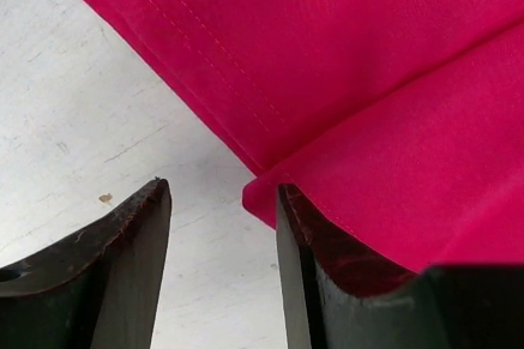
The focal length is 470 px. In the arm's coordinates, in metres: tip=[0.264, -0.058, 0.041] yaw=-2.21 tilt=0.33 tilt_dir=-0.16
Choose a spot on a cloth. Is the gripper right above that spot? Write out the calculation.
Cloth: pixel (395, 26)
Spot straight below the gripper: (236, 142)
Gap right in the image ≈ 0.048 m
Gap up in the image ≈ 0.047 m
Image right, in the arm's axes = (cos(yaw), sin(yaw)) = (cos(-2.21), sin(-2.21)) = (-0.597, -0.803)
Image up, in the arm's axes = (-sin(yaw), cos(yaw)) = (0.803, -0.597)
Move = gap right * image right + gap up * image up = 0.048 * (-0.597, -0.803) + 0.047 * (0.803, -0.597) = (0.009, -0.067) m
Goal = tip + move = (0.264, -0.058) + (0.009, -0.067) = (0.273, -0.125) m
Length of the move = sqrt(0.009^2 + (-0.067)^2) = 0.068 m
Lined up (within 0.02 m)? 0.068 >= 0.02, so no
